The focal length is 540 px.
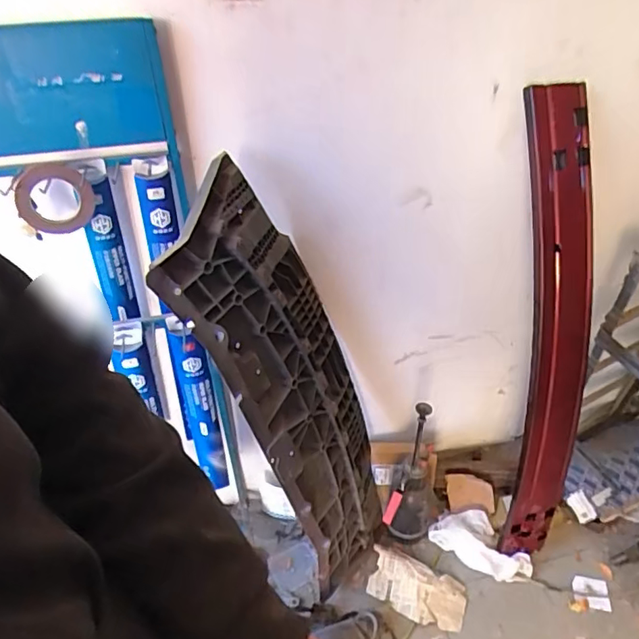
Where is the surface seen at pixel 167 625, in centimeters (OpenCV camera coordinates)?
(-9.9, 19.9, 35.2)

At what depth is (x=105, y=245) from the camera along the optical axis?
3.360 ft

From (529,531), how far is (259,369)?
919mm

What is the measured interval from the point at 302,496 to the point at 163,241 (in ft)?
2.183

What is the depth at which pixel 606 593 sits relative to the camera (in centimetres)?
143.8

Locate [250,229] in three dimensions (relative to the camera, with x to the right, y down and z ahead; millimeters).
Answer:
(-130, -169, 1024)

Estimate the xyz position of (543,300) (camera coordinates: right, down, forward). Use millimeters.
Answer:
(524, -43, 1268)

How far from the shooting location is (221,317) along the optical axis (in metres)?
0.986

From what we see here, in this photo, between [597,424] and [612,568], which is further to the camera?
[597,424]

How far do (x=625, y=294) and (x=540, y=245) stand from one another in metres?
0.239

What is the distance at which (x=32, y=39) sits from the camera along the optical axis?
0.836 meters

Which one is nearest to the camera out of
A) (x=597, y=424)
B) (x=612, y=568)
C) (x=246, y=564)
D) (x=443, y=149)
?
(x=246, y=564)

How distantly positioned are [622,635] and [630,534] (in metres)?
0.293

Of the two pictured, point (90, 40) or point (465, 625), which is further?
point (465, 625)

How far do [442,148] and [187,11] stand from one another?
56.9 centimetres

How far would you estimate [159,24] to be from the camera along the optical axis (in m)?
0.880

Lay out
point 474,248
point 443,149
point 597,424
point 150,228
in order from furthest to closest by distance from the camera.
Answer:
1. point 597,424
2. point 474,248
3. point 443,149
4. point 150,228

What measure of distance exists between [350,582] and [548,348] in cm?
80.9

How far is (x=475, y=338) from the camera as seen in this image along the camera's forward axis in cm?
152.3

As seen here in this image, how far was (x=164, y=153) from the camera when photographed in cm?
95.5

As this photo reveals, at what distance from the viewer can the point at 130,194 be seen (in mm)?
989

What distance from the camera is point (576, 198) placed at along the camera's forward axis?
1.214 m

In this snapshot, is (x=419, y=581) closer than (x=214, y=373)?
No
